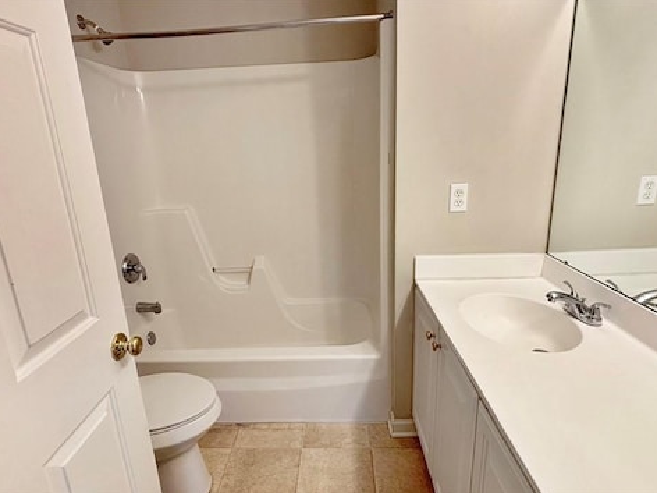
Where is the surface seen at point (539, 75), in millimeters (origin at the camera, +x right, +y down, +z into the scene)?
(773, -626, 1347)

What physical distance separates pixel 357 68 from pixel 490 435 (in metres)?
1.83

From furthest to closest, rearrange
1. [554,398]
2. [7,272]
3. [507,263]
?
[507,263] > [554,398] > [7,272]

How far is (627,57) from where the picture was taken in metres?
1.16

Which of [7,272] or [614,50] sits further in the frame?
[614,50]

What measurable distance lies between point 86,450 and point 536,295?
141 cm

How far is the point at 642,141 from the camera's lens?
112 cm

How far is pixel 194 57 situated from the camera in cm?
208

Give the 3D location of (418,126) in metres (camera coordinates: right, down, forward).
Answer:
(0.34, -0.46, 1.38)

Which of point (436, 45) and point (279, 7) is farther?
point (279, 7)

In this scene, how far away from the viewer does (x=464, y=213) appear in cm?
147

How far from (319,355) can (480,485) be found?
0.90 metres

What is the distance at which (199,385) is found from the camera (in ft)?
4.69

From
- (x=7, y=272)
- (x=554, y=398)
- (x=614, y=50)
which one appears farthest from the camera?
(x=614, y=50)

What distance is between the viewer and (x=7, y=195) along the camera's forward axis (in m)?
0.54

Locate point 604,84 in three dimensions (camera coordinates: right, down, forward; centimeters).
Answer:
(92, -54, 123)

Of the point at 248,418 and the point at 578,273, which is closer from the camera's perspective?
the point at 578,273

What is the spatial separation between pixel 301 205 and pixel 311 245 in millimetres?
260

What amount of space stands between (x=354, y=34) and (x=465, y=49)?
0.93 meters

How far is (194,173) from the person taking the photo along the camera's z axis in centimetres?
214

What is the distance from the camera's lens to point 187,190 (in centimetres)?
216

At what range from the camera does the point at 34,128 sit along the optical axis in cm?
59

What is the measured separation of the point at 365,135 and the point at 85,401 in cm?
181
